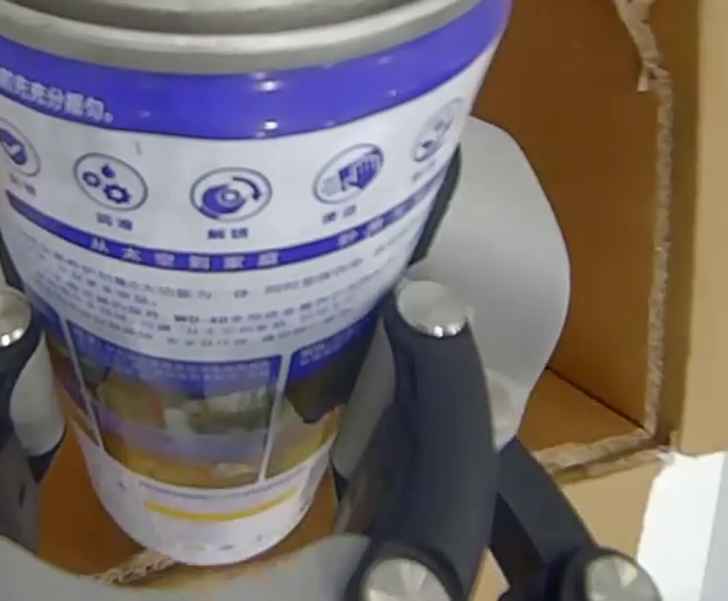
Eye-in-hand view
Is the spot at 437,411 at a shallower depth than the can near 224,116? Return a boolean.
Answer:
False
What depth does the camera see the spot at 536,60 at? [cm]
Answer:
23.6 centimetres
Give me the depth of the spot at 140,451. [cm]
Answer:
10.7 centimetres
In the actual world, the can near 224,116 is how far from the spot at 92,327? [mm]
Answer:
42 millimetres
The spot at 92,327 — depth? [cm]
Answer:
8.3 centimetres
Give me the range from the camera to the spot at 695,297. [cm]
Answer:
22.1 centimetres
